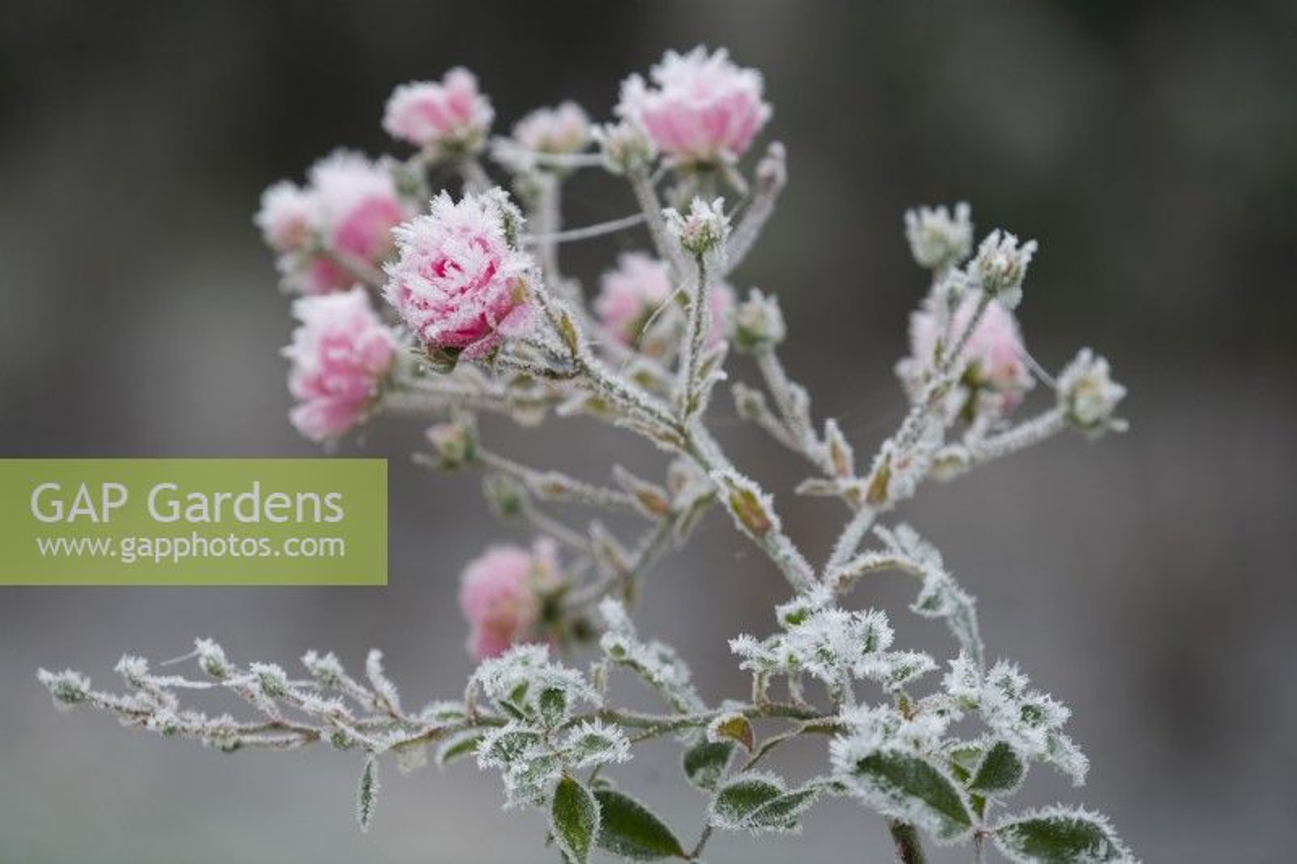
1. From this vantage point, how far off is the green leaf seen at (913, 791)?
32.7 centimeters
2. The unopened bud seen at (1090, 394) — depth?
44.1 centimeters
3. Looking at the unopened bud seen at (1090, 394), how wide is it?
1.4 centimeters
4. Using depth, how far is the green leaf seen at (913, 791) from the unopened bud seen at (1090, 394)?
14.2 centimeters
